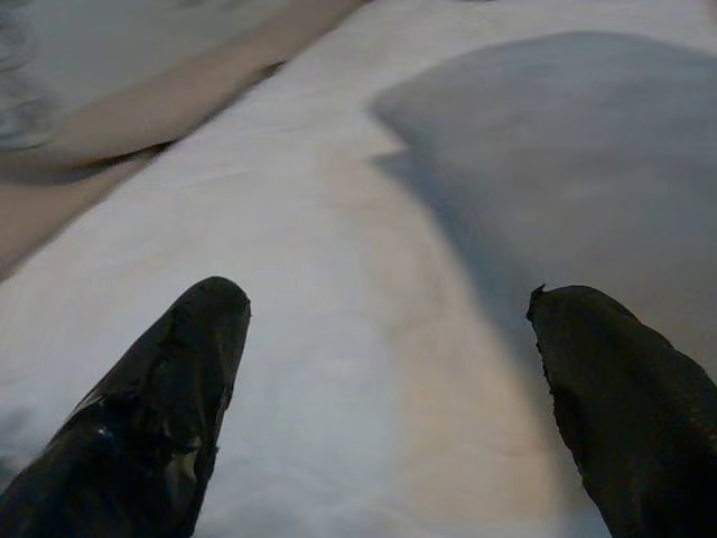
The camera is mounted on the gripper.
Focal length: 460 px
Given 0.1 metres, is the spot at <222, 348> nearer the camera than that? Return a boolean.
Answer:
true
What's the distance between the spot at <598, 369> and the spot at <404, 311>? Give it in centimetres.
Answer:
About 24.5 centimetres apart.
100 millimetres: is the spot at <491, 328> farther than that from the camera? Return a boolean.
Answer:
true
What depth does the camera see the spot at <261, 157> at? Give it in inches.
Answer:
That's 18.7 inches.
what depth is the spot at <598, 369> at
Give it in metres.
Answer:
0.077 metres, roughly.
